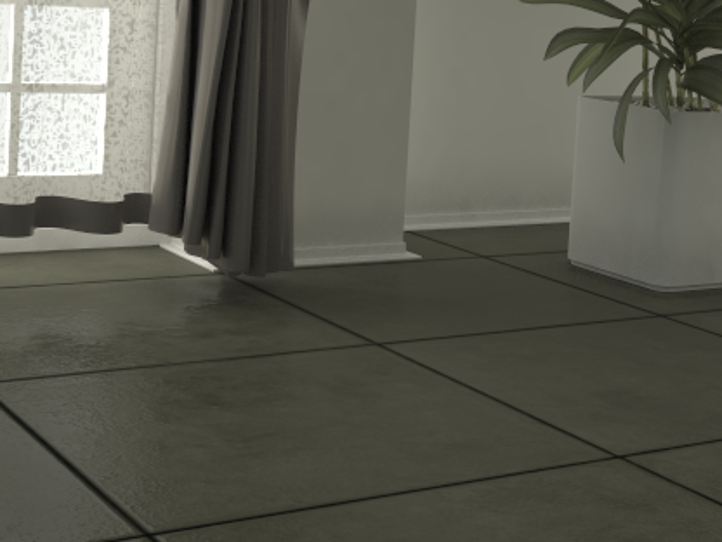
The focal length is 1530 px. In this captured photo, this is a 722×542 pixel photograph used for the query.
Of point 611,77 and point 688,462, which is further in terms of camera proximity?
point 611,77

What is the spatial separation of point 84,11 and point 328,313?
688 millimetres

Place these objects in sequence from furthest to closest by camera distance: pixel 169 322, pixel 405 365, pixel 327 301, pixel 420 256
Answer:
pixel 420 256 → pixel 327 301 → pixel 169 322 → pixel 405 365

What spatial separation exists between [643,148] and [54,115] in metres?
1.10

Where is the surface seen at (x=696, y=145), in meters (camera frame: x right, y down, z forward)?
(0.65, -0.24, 2.92)

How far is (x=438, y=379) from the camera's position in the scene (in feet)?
7.46

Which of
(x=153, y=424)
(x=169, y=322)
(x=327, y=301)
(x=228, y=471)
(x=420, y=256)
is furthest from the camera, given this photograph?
(x=420, y=256)

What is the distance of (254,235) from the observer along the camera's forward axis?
2733 mm

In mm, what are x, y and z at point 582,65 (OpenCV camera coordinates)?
(451, -418, 3100)

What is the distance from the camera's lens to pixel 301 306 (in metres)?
2.71

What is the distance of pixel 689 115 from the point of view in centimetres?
289

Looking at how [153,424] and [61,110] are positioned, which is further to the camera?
[61,110]

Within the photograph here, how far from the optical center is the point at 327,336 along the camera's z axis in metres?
2.51

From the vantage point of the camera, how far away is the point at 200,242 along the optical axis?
103 inches

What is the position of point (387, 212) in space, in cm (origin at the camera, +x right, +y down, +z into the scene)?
(6, -12, 317)

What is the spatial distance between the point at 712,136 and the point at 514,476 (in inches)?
50.7

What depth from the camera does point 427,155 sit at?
3546 mm

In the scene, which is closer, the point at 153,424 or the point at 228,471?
the point at 228,471

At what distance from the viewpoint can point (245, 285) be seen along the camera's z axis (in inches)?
113

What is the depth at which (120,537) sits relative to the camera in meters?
1.64

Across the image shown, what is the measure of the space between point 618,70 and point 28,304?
67.8 inches

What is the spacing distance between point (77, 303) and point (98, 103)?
13.8 inches

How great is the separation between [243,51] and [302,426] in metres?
0.80
